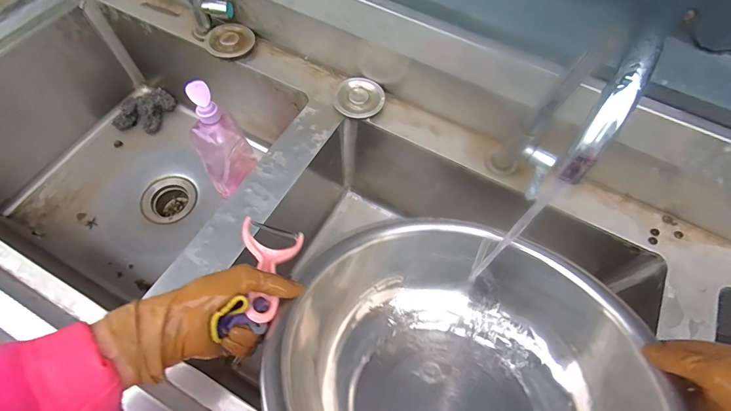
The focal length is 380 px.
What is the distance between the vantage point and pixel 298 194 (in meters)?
0.582

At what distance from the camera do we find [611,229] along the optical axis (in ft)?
1.777

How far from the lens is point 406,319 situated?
19.04 inches

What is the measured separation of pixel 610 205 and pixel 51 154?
1.035 metres

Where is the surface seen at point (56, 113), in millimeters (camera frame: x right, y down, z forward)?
(-622, -185, 766)

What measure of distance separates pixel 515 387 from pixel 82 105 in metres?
0.950

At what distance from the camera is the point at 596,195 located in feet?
1.846

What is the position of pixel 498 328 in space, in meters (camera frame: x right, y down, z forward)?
(0.166, 0.154, 0.476)

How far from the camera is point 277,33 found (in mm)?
662

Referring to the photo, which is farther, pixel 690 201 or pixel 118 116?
pixel 118 116

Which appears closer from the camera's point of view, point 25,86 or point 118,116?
point 25,86

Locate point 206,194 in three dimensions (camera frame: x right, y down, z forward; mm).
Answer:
(-338, -23, 806)

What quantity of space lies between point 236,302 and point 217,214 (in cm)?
22.8

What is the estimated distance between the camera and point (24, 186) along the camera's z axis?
74.3 centimetres

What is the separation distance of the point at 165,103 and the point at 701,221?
1030 mm

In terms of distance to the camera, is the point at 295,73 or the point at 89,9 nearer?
the point at 295,73

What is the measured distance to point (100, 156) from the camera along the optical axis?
818mm

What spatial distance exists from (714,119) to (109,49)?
1.046 meters

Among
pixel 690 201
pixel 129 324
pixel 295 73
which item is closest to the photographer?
pixel 129 324

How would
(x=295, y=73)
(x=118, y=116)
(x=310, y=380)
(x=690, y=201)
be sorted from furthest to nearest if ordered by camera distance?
(x=118, y=116)
(x=295, y=73)
(x=690, y=201)
(x=310, y=380)

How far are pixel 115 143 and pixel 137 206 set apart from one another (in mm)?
179

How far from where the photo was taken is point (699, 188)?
49.4cm

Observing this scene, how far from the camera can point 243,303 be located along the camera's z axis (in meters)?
0.322
